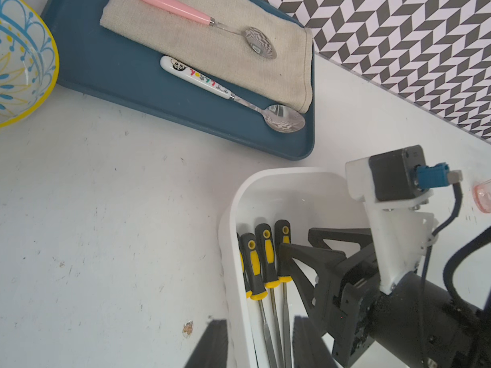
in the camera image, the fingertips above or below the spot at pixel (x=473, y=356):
above
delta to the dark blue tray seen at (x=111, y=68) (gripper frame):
left 14.2 cm, then up 4.7 cm, then forward 24.6 cm
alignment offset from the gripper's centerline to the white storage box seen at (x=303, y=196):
right 7.9 cm, then down 9.4 cm
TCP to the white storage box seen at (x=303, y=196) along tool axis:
22.5 cm
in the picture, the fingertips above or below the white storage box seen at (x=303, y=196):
below
